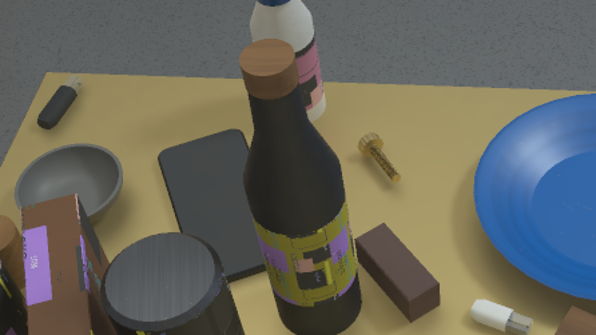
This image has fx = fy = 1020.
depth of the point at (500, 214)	0.736 m
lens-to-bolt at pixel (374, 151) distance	0.801 m
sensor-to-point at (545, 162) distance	0.777 m
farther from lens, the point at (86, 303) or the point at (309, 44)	the point at (309, 44)
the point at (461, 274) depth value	0.724 m
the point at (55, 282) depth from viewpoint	0.655 m
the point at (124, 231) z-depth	0.796 m
